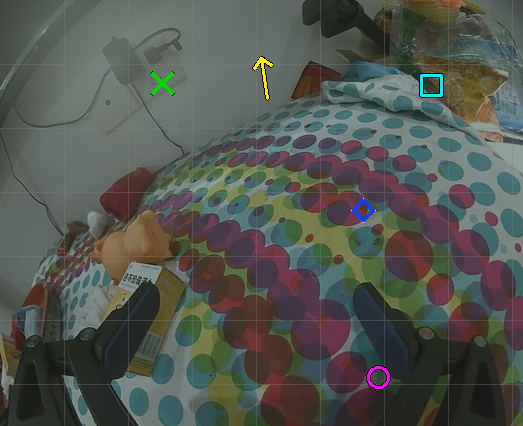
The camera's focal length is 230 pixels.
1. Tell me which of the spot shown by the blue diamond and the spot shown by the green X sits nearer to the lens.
spot shown by the blue diamond
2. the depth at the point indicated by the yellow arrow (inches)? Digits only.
11.6
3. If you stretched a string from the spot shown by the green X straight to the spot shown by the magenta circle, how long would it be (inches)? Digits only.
15.8
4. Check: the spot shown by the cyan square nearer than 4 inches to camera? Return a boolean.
false
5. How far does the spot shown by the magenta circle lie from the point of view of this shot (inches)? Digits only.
3.2
